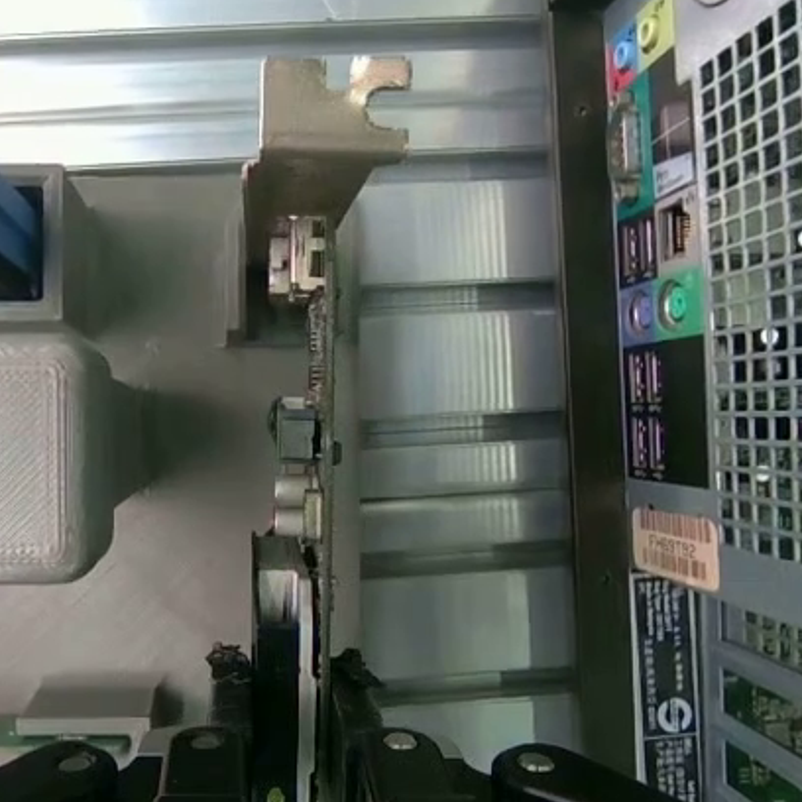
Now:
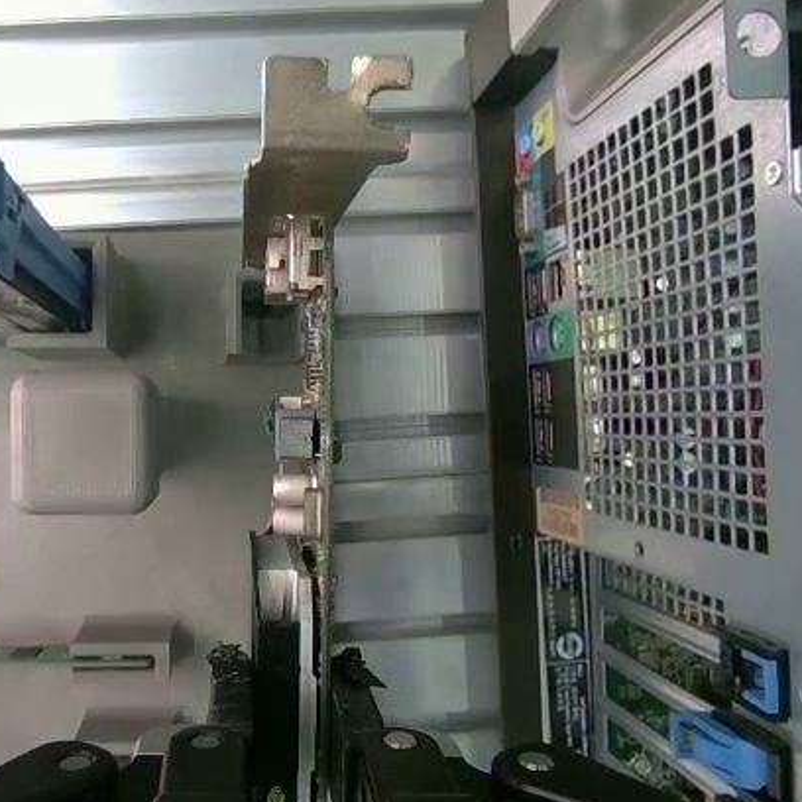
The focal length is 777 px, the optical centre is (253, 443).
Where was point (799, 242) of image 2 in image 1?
out of view
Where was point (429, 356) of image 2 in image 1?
[487, 339]
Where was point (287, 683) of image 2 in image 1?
on the gripper
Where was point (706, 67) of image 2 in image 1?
out of view
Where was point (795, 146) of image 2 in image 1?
out of view
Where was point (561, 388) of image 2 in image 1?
[678, 376]
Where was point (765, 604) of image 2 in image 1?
out of view
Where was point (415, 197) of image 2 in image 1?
[469, 133]
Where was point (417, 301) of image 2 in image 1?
[471, 268]
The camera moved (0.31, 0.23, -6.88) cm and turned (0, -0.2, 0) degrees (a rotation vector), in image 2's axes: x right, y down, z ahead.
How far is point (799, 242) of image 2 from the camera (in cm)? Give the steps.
Same point in image 1: out of view, so can't triangulate
Estimated depth ≈ 14.8 cm
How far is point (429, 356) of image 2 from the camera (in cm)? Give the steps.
Same point in image 1: (487, 339)
Lens distortion: small
Without the rotation = (487, 339) rotated by (0, 0.2, 0) degrees = (490, 339)
Disparity in x = 490 - 429 = 61 px
Pixels from centre = 490 - 253 = 237 px
Depth = (focal length * move right - pixels from centre * move ahead) / disparity = (777 * 0.31 - 237 * (-6.88)) / 61 = (240.87 - (-1630.56)) / 61 = 1871.43 / 61 = 30.7 cm
